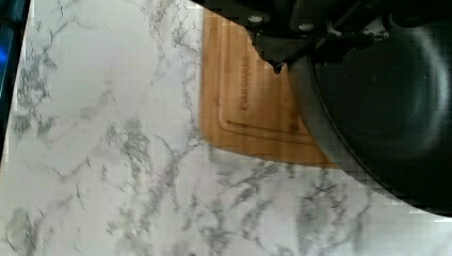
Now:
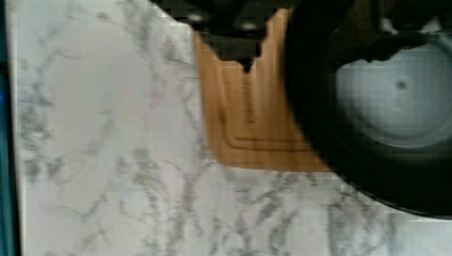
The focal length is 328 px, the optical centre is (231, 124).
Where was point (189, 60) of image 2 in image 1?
[196, 47]
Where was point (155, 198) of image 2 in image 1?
[138, 169]
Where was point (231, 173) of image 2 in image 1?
[216, 155]
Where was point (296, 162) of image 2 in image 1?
[280, 152]
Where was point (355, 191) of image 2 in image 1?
[330, 187]
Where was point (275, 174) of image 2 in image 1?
[258, 162]
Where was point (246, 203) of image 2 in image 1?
[226, 185]
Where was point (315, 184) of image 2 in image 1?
[293, 176]
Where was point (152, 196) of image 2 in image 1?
[136, 167]
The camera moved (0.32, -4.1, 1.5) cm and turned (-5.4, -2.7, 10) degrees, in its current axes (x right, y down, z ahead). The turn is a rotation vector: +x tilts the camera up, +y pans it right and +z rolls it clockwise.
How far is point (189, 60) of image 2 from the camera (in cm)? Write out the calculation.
Same point in image 1: (196, 47)
Lens distortion: small
Without the rotation = (196, 47) rotated by (5.4, 2.7, -10) degrees = (195, 20)
Parallax in y = 20 − 60 = -40 px
Pixels from centre = 20 − 124 = -104 px
Depth = (focal length × move down − pixels from centre × move ahead) / parallax = (328 × (-4.1) − (-104) × 1.5) / (-40) = (-1344.8 − (-156)) / (-40) = -1188.8 / (-40) = 29.7 cm
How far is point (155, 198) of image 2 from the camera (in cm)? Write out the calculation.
Same point in image 1: (138, 169)
Lens distortion: small
Without the rotation = (138, 169) rotated by (5.4, 2.7, -10) degrees = (162, 151)
Parallax in y = 151 − 198 = -47 px
Pixels from centre = 151 − 124 = 27 px
Depth = (focal length × move down − pixels from centre × move ahead) / parallax = (328 × (-4.1) − 27 × 1.5) / (-47) = (-1344.8 − 40.5) / (-47) = -1385.3 / (-47) = 29.5 cm
